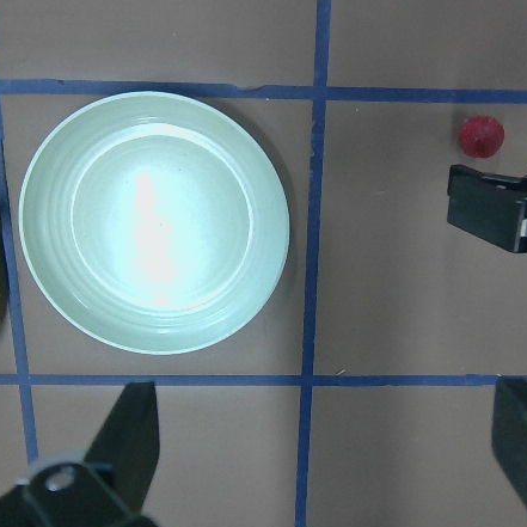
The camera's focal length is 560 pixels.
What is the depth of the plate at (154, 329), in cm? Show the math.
Physical span ≈ 19.7 cm
Edge pixels: (18, 223), (289, 223)
Span in the image = 289 - 18 = 271 px
Depth = focal length × physical span / span in the image = 560 × 19.7 / 271 = 40.7 cm
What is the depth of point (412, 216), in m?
0.438
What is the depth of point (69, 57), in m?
0.396
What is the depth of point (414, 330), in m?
0.466
